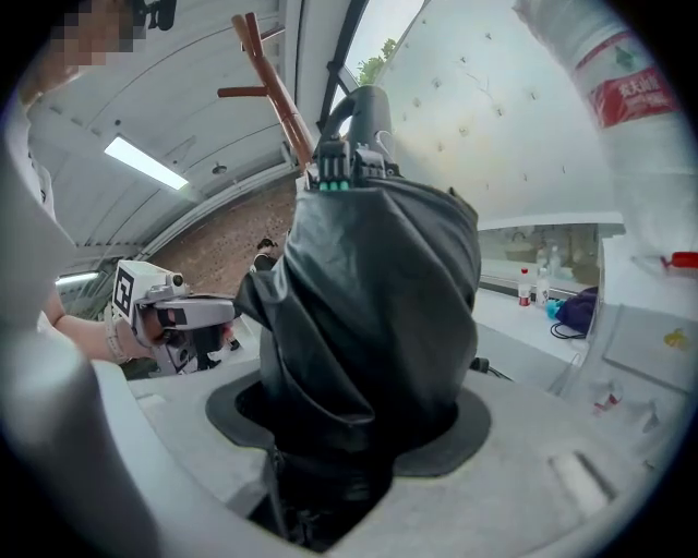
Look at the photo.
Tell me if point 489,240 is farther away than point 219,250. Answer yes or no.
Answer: no
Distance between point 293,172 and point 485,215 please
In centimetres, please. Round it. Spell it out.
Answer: three hundred sixteen centimetres
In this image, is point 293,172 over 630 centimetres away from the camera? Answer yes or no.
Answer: no
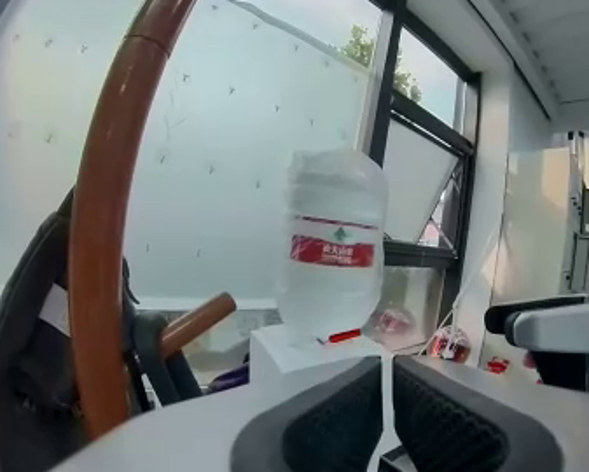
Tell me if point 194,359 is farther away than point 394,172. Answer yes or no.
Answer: no
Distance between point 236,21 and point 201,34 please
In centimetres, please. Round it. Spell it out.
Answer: sixteen centimetres
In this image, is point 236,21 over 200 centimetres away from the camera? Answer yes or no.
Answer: no
